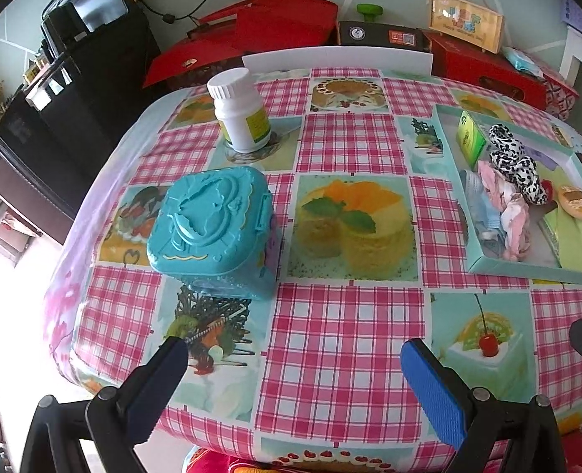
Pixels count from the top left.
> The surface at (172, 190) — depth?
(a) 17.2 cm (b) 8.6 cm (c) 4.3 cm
a
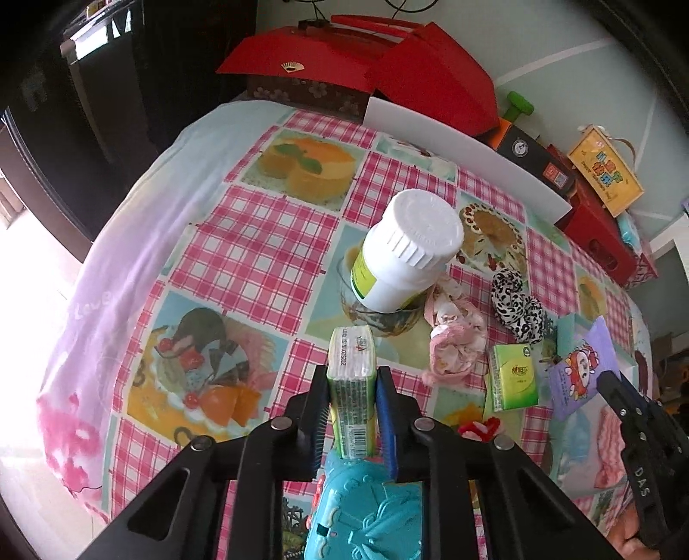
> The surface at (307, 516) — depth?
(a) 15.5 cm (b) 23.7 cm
a
